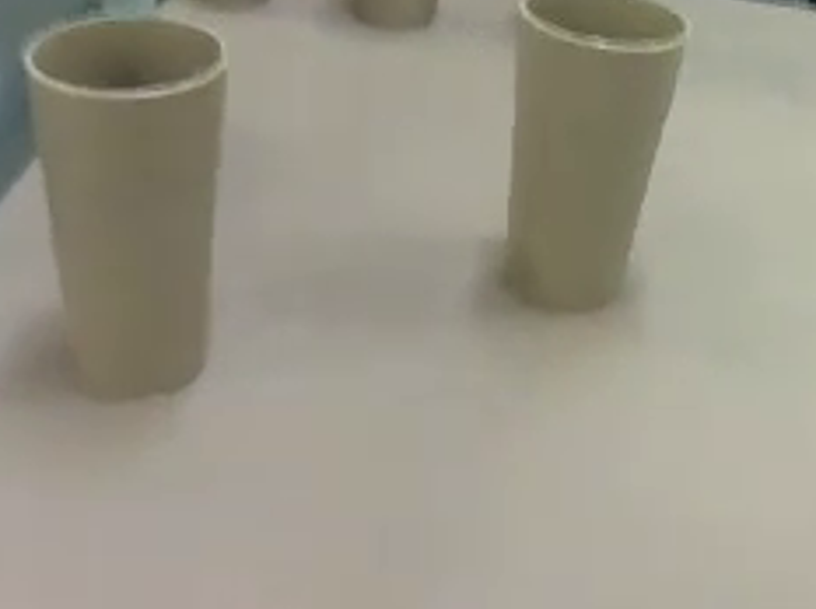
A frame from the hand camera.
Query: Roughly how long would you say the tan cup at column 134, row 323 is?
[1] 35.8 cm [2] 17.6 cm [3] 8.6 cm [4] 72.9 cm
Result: 2
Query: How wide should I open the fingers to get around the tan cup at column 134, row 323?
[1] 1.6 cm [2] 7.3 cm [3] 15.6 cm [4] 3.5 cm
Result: 2
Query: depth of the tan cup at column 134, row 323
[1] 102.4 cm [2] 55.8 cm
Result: 2
